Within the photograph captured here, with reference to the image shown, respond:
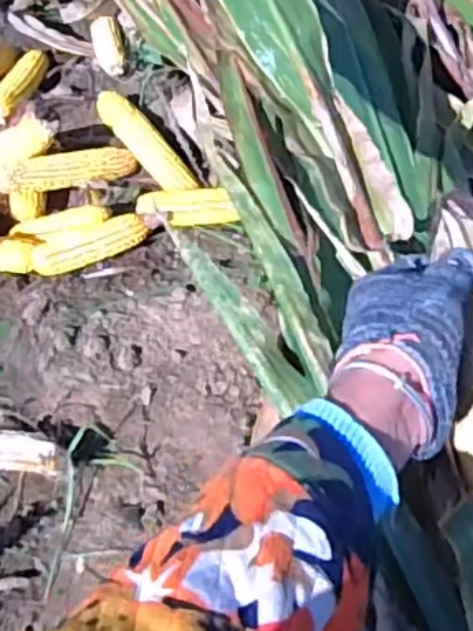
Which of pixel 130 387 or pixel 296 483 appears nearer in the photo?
pixel 296 483

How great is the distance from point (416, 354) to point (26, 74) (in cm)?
108.3

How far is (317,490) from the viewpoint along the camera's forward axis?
13.93 inches

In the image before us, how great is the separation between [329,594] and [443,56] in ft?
3.183

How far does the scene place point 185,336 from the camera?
0.943m

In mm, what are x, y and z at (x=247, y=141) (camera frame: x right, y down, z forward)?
(15, -240, 1034)

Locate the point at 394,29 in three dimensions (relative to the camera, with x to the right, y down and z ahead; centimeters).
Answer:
(24.8, -44.8, 115.5)

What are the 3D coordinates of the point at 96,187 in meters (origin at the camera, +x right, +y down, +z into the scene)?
(-0.211, -0.194, 1.128)

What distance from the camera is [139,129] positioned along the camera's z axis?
1.168 meters

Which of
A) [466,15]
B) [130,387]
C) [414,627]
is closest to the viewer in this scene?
[414,627]

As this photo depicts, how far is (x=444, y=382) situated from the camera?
16.28 inches

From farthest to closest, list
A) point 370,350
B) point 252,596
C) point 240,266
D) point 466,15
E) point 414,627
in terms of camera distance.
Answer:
point 466,15
point 240,266
point 414,627
point 370,350
point 252,596

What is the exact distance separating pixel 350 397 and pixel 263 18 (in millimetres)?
488

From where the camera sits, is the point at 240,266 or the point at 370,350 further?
the point at 240,266

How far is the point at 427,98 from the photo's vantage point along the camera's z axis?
3.535 feet

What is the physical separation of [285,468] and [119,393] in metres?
0.582

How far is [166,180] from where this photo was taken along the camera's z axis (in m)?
1.154

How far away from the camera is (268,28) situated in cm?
73.8

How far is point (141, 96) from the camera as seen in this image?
120.8cm

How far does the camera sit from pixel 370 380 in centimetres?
39.9

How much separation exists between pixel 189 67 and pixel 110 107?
0.144m

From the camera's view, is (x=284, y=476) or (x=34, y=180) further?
(x=34, y=180)

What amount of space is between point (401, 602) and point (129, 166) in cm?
74.2
